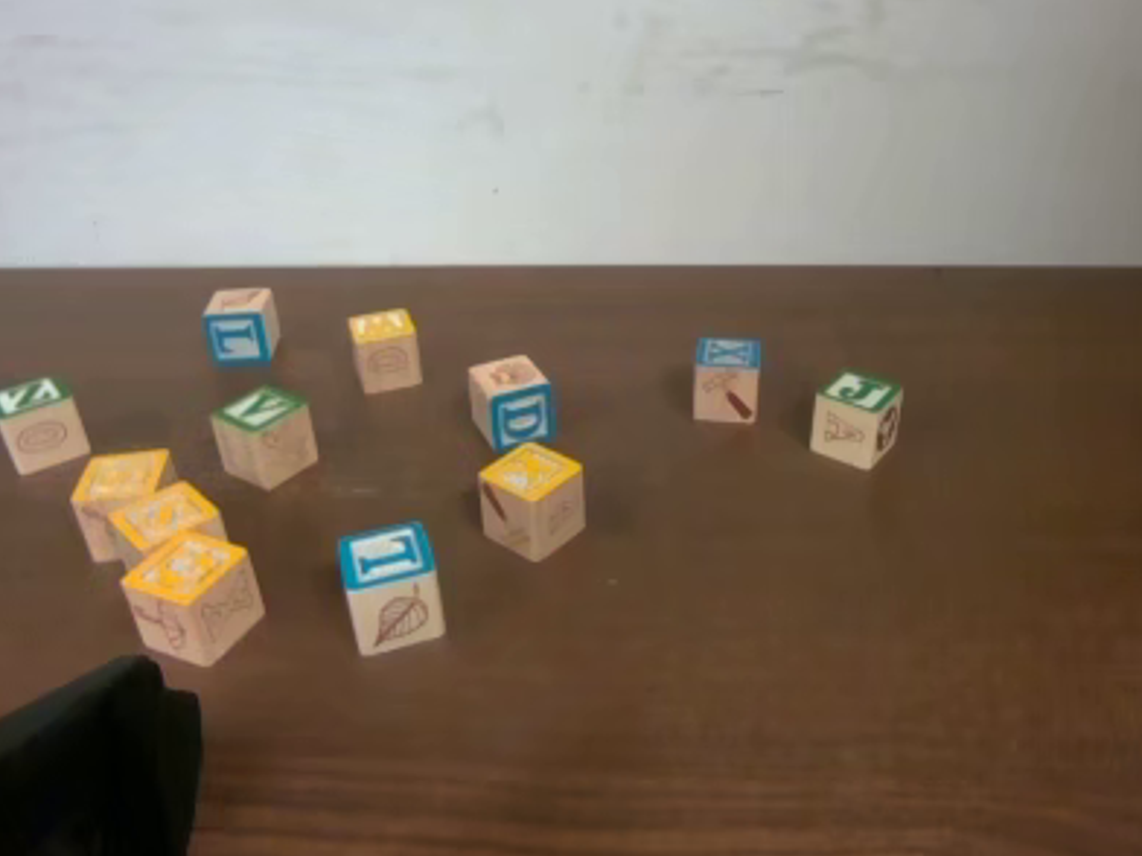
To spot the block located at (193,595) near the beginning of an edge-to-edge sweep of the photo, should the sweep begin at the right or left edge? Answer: left
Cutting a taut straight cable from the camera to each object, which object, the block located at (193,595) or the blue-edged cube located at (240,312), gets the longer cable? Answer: the blue-edged cube
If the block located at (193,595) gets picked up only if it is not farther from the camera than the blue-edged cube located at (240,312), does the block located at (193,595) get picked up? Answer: yes
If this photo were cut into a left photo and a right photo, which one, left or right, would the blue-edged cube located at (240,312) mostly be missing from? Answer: right
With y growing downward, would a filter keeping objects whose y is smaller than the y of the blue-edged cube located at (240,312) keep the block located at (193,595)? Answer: no
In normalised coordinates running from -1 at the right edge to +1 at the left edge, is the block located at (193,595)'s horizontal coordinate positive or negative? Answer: positive
